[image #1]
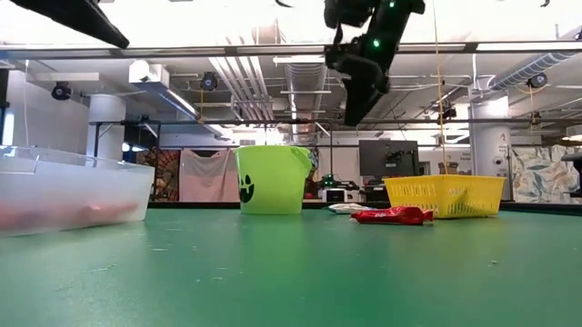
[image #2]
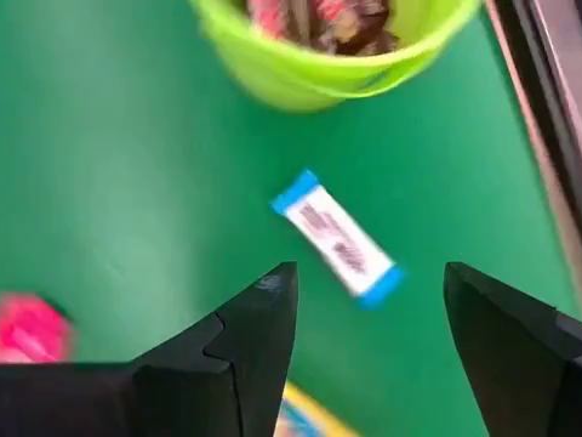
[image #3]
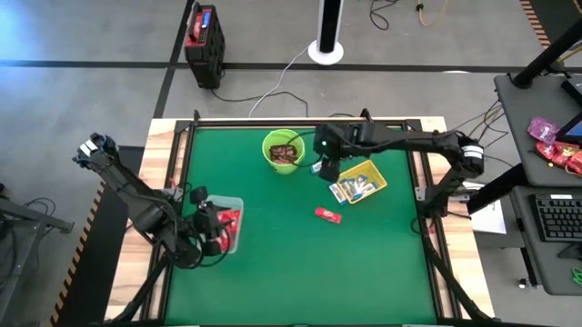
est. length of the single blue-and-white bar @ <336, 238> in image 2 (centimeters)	9.8
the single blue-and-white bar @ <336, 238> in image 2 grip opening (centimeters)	3.1
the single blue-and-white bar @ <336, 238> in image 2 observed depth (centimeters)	25.3
